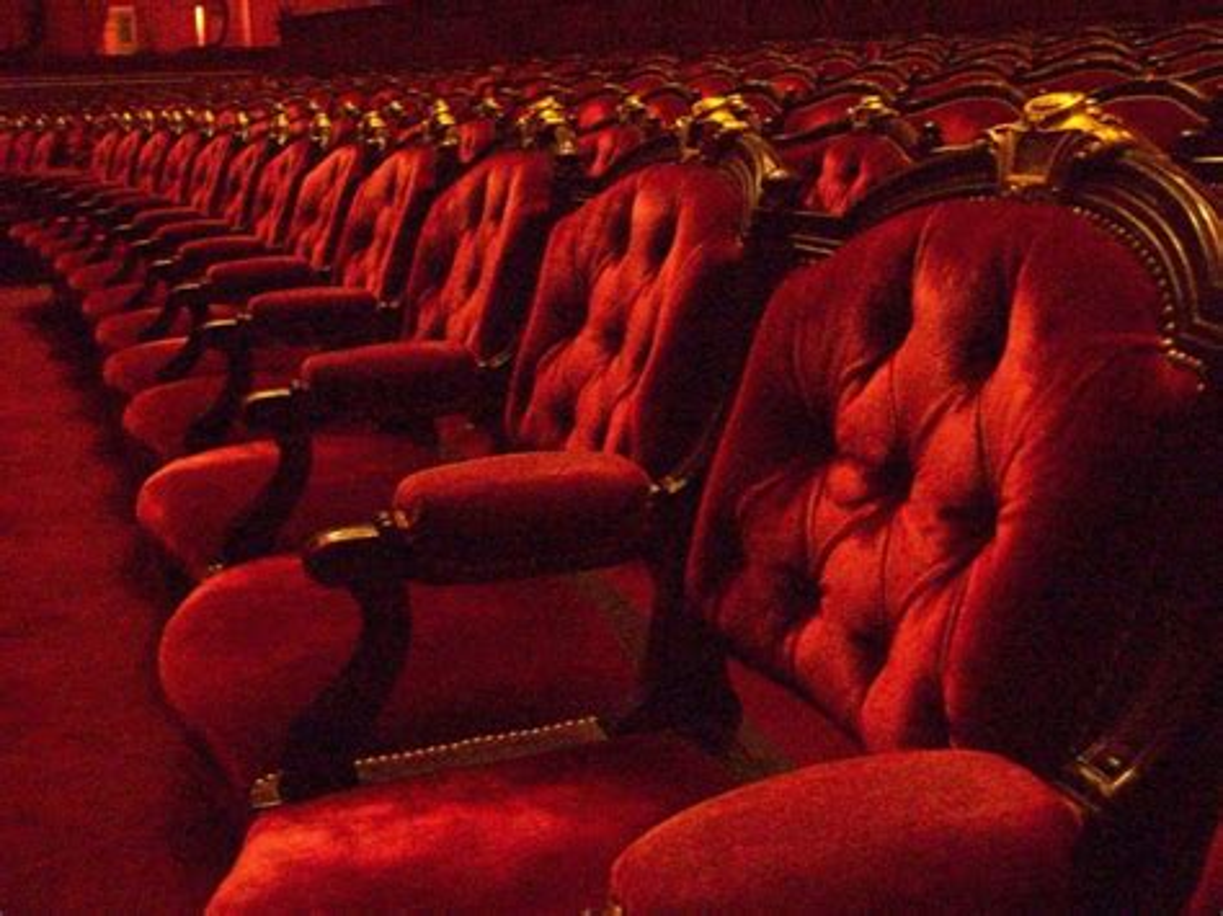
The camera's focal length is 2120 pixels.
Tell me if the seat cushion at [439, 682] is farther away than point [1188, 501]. yes
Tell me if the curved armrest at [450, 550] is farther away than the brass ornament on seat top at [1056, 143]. yes
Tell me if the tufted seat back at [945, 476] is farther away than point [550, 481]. no
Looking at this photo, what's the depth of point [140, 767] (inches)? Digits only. 93.0
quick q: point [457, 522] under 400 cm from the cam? yes
